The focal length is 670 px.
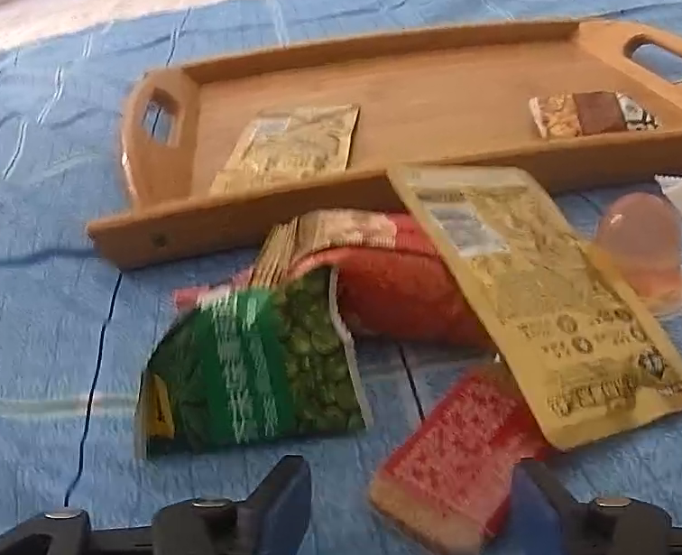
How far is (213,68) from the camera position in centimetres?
48.0

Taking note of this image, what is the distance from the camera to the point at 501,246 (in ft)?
0.730

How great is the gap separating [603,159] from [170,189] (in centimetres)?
20.6

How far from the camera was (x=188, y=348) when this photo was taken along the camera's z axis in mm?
184

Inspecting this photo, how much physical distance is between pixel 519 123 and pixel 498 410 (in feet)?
0.742

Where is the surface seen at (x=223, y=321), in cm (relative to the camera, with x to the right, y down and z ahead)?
(-3.3, 1.2, 18.5)

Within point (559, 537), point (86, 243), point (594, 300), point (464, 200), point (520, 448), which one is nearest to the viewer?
point (559, 537)

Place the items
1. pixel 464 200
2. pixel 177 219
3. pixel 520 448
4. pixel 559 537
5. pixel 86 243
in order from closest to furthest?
pixel 559 537
pixel 520 448
pixel 464 200
pixel 177 219
pixel 86 243

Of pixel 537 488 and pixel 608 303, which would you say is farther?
pixel 608 303

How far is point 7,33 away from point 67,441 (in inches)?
40.33

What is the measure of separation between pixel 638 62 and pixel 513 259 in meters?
0.311

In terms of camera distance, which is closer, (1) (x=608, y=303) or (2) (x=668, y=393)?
(2) (x=668, y=393)

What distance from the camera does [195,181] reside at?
342 millimetres

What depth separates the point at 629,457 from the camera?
170mm

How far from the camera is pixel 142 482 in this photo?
7.22 inches

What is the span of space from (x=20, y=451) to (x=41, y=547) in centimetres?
12.5

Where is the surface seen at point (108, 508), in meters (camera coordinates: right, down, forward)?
(-0.067, 0.064, 0.176)

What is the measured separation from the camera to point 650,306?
22.2 centimetres

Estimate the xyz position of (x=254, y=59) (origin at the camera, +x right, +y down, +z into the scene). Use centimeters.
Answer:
(-6.6, -16.2, 48.3)

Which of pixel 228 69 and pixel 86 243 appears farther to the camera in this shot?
pixel 228 69

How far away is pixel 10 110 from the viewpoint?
0.523m

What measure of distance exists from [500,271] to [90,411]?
0.466ft

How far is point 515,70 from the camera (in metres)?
0.440
